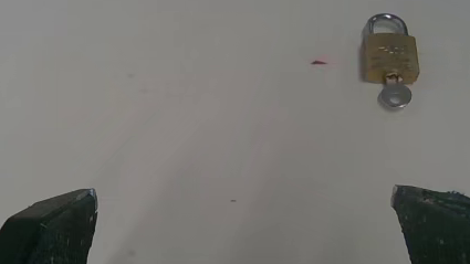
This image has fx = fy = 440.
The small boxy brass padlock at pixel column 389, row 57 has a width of 2.1 cm.
